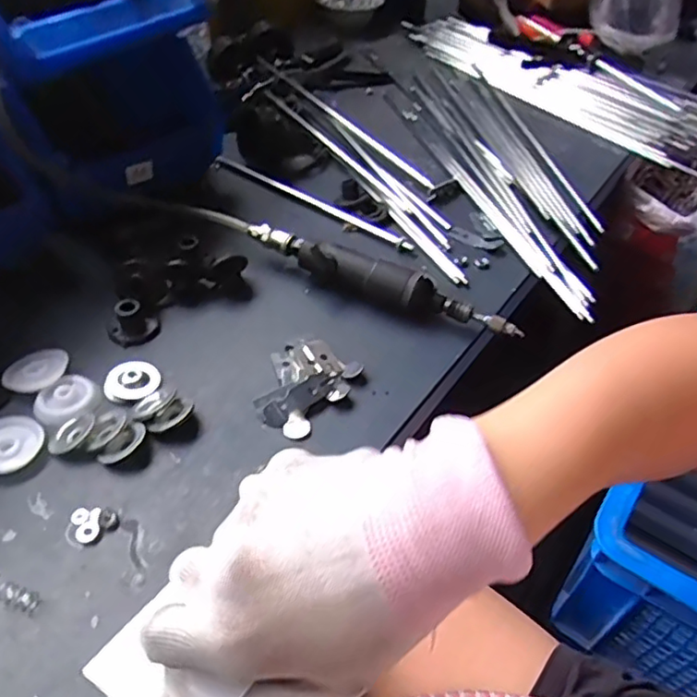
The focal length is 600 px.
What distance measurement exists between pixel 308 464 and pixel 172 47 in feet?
1.947

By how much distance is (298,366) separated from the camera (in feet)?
1.688

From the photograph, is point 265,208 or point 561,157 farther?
point 561,157

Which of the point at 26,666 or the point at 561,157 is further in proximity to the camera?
the point at 561,157

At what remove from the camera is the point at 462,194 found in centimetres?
73.2

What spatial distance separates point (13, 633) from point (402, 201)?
0.550 metres

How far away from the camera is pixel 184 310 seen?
579 millimetres

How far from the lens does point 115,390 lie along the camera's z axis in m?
0.498

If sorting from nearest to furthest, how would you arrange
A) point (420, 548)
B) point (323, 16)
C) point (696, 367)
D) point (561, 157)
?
1. point (420, 548)
2. point (696, 367)
3. point (561, 157)
4. point (323, 16)

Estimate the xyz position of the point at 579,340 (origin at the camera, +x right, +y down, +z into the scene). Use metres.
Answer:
(0.229, -0.008, 0.580)

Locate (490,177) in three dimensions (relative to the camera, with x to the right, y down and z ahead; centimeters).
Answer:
(18.0, -21.2, 75.7)

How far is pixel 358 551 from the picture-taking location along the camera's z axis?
0.631 feet

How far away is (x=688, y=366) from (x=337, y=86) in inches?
31.18

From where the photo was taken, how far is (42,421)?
47.8 centimetres

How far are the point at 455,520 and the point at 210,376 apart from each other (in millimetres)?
353

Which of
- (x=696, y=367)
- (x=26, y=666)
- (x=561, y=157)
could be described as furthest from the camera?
(x=561, y=157)

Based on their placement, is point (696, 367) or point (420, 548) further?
point (696, 367)

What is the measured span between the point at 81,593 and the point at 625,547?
41.1 centimetres

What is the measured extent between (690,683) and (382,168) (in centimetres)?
64.9

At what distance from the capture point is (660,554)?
48.7 cm

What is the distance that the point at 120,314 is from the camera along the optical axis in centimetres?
54.6

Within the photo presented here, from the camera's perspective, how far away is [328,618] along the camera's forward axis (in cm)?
18.8

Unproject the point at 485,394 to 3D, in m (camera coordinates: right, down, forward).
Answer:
(0.159, 0.054, 0.683)
